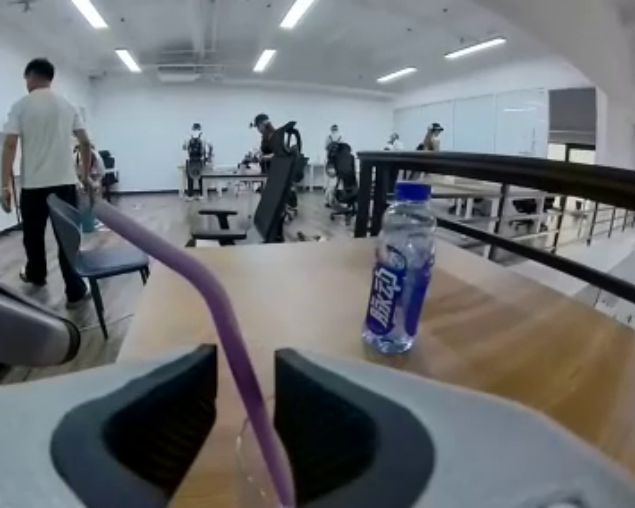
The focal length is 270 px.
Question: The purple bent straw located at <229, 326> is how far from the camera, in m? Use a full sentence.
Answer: In camera coordinates, the purple bent straw located at <229, 326> has a depth of 0.107 metres.

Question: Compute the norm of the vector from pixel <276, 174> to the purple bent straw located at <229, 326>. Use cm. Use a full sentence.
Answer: The 3D distance between pixel <276, 174> and the purple bent straw located at <229, 326> comes to 131.2 centimetres.

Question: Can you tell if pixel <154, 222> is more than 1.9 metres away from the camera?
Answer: Yes.

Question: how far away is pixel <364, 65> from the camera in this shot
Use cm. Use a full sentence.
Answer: Measured from the camera, pixel <364, 65> is 570.6 centimetres away.

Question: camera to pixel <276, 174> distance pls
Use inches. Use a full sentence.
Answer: Pixel <276, 174> appears at a camera distance of 52.5 inches.

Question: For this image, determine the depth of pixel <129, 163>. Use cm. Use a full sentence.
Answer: Along the camera's viewing axis, pixel <129, 163> is 458.7 centimetres out.

